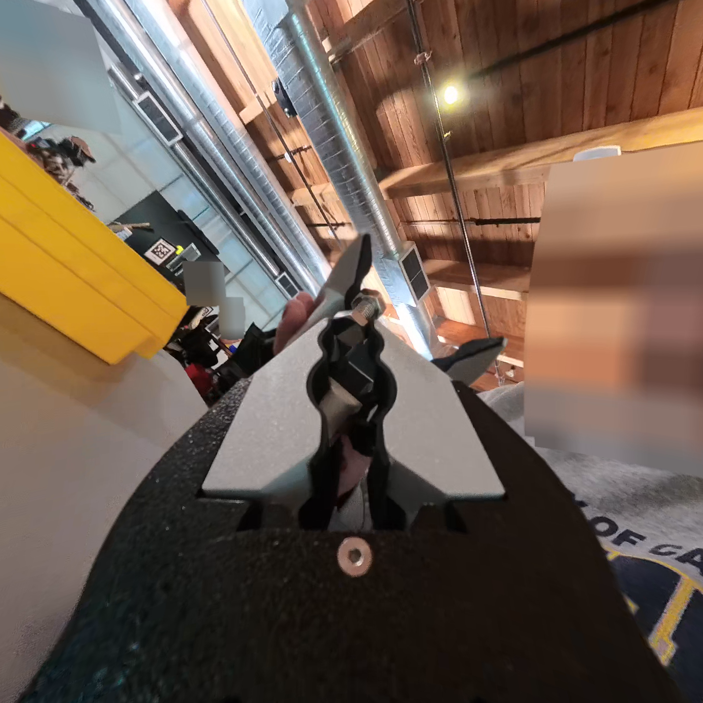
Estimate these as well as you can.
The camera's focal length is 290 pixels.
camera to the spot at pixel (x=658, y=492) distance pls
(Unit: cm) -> The depth is 22.2 centimetres.
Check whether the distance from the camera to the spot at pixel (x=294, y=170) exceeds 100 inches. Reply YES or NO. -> YES
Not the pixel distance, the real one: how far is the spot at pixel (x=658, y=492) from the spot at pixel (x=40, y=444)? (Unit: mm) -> ~398 millimetres
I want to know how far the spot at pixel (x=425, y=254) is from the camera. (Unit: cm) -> 423.8 centimetres from the camera.
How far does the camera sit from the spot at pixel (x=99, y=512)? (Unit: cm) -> It's about 13.7 centimetres away.
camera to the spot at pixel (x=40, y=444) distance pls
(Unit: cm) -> Close to 14.7 centimetres.
